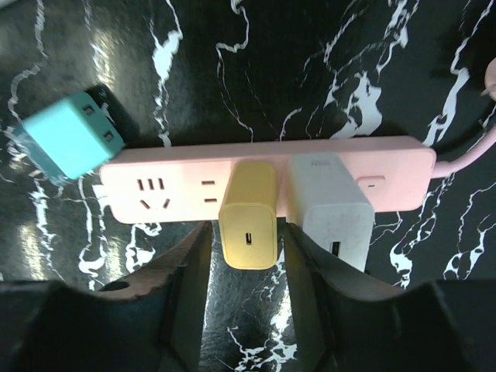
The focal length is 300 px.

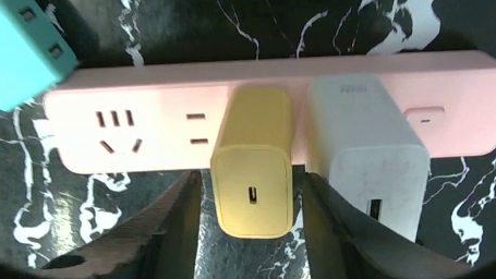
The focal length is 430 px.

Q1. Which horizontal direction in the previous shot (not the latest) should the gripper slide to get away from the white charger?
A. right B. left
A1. B. left

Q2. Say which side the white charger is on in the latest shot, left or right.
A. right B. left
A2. A. right

